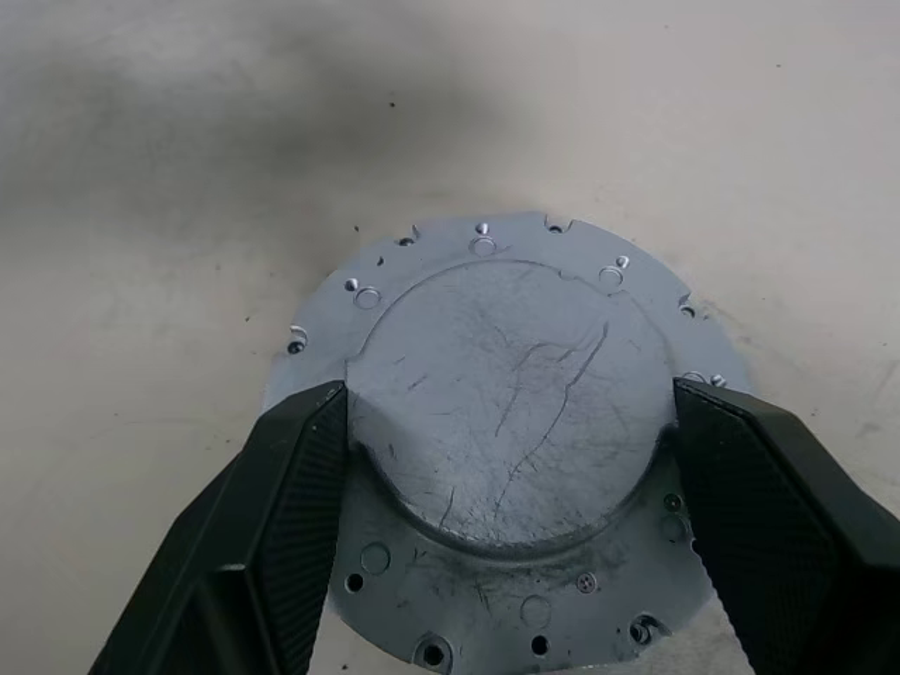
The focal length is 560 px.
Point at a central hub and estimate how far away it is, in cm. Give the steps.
Pixel: (511, 386)
Opposite edges: (389, 307), (631, 488)
Apparent span = √((631 - 389)² + (488 - 307)²) = 302 px
Actual span ≈ 5.3 cm
Depth = focal length · actual span / apparent span = 560 · 5.3 / 302 = 9.8 cm
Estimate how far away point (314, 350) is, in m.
0.107
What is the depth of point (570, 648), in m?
0.081
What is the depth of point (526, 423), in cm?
9.3
